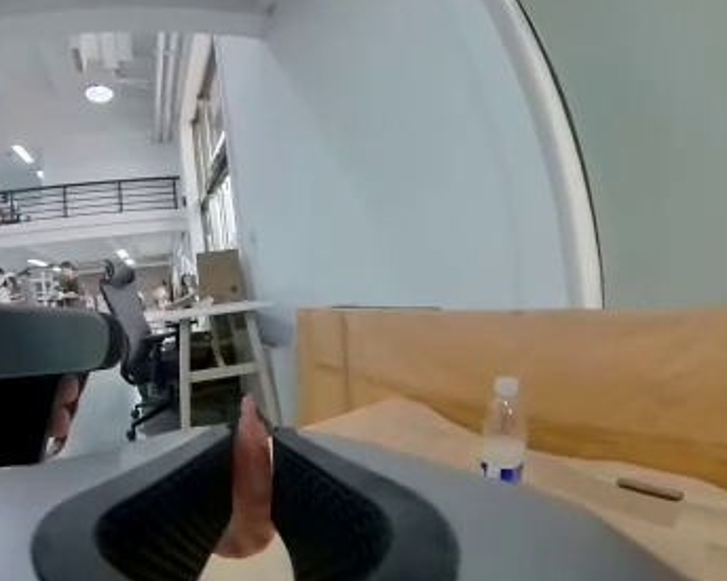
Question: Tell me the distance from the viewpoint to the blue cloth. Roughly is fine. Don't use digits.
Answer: Blue cloth not visible

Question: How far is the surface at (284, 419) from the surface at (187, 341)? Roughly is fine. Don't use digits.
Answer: Seventy-four centimetres

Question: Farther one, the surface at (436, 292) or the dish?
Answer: Not in view

